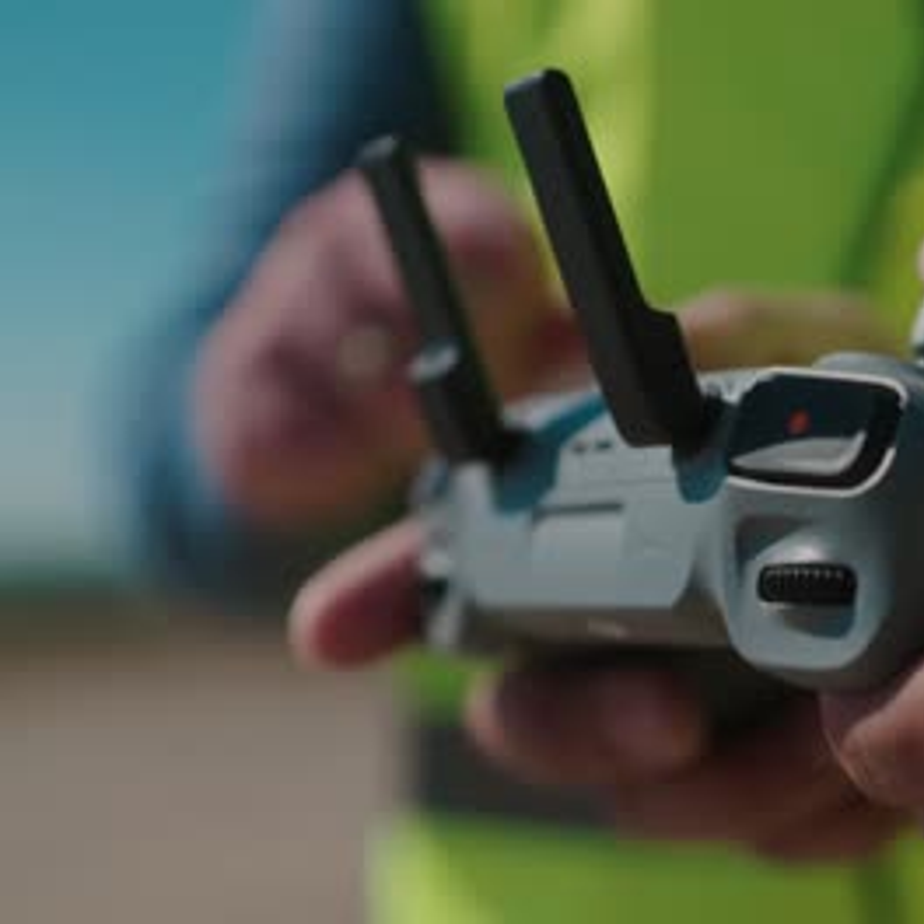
What does the black antenna @ (603, 274) measure across?

12 mm

Determine whether the control button @ (813, 432) or the black antenna @ (603, 274) is larger by longest dimension.

the black antenna

How far away does the drone remote controller sit from the point where this was shot?

625 mm

Depth to the control button @ (813, 432), please.

608 mm

